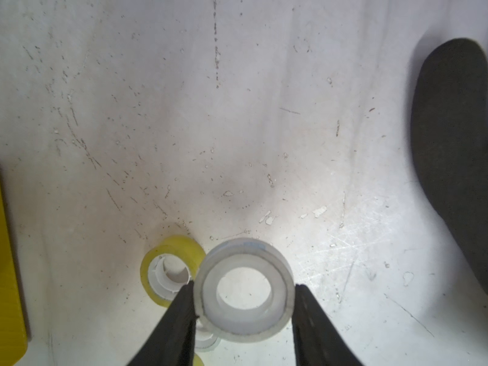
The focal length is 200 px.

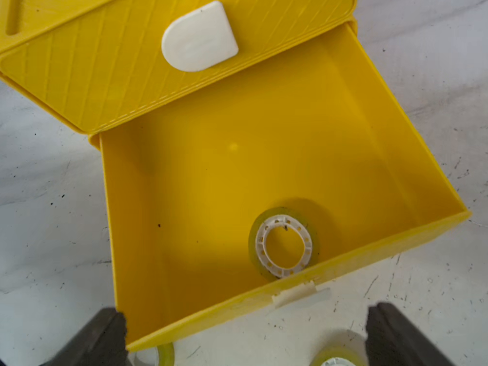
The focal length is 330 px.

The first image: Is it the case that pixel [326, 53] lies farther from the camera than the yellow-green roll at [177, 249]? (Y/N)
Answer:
N
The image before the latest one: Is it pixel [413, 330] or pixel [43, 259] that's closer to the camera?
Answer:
That's pixel [413, 330].
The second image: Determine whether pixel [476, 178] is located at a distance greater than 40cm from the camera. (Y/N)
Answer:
N
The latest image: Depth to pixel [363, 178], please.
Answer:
23.0cm.
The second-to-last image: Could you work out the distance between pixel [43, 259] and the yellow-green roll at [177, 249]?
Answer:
The distance is about 15.1cm.
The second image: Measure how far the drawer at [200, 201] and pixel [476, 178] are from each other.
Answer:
Somewhere around 23.7cm.
